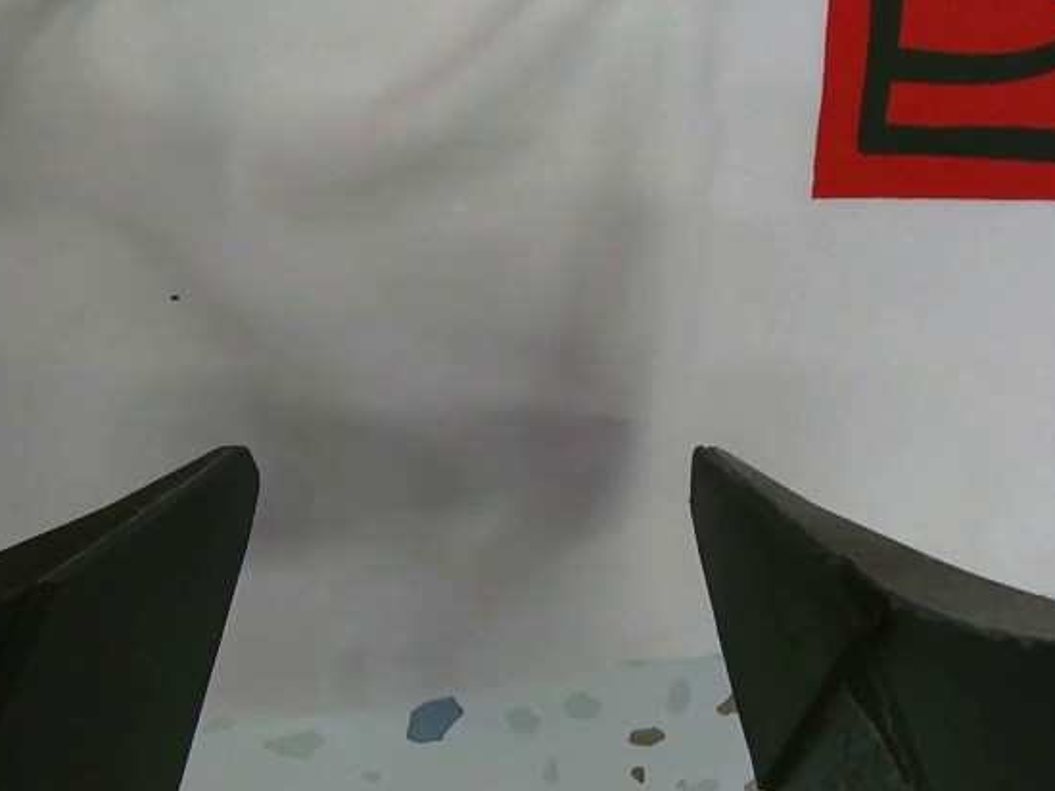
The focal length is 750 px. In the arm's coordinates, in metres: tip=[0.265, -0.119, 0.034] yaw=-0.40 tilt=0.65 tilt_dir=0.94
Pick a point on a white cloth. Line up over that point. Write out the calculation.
White cloth: pixel (453, 146)
Where the gripper would land: (455, 422)
Offset right in the picture ≈ 0.000 m
Offset up in the picture ≈ 0.061 m
Picture right, in the arm's axes = (cos(yaw), sin(yaw)) = (cos(-0.40), sin(-0.40)) = (0.921, -0.389)
Picture up, in the arm's axes = (-sin(yaw), cos(yaw)) = (0.389, 0.921)
Move = offset right × picture right + offset up × picture up = 0.000 × (0.921, -0.389) + 0.061 × (0.389, 0.921) = (0.024, 0.056) m
Target = tip + move = (0.265, -0.119) + (0.024, 0.056) = (0.289, -0.063) m
Length of the move = √(0.024² + 0.056²) = 0.061 m
Lined up already (within 0.02 m)? 0.061 ≥ 0.02, so no
